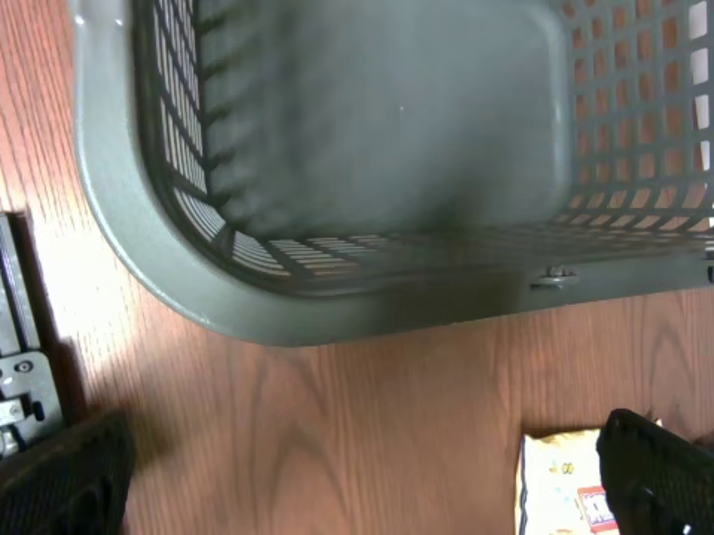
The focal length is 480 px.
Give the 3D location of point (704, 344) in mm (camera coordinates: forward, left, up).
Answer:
(615, -450, -99)

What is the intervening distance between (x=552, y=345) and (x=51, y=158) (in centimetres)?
52.2

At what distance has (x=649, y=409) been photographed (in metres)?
0.587

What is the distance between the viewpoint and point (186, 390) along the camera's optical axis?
0.424 m

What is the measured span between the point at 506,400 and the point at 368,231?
252 mm

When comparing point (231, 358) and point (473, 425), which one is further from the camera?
point (473, 425)

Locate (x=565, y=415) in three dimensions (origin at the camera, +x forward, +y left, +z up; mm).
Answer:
(549, -240, -170)

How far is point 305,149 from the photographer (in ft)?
1.348

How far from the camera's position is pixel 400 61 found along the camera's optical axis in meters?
0.435

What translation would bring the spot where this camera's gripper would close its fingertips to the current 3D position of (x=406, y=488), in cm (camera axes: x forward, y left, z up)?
(39.4, -5.1, -19.1)

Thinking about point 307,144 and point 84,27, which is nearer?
point 84,27

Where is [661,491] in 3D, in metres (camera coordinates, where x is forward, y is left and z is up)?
(0.077, -0.049, -0.036)

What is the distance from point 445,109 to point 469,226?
0.112 metres

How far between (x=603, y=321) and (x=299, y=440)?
373mm

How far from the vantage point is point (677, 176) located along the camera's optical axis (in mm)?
383

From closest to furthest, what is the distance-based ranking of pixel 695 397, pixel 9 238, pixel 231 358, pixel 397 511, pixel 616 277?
1. pixel 616 277
2. pixel 9 238
3. pixel 231 358
4. pixel 397 511
5. pixel 695 397

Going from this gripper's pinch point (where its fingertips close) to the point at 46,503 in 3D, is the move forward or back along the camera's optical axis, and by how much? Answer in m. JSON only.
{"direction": "back", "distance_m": 0.024}

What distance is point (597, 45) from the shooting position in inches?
17.81

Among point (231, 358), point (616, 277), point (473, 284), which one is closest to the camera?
point (473, 284)

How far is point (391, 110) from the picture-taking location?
43.5 cm

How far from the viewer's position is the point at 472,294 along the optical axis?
0.192 metres

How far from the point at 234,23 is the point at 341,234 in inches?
7.52

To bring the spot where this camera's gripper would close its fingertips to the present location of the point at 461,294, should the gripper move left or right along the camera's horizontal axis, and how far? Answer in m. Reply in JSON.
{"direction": "right", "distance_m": 0.041}

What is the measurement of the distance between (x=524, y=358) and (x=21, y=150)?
512 millimetres

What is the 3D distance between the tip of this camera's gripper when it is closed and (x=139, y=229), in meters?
0.105

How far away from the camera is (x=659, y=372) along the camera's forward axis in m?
0.592

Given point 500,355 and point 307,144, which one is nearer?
point 307,144
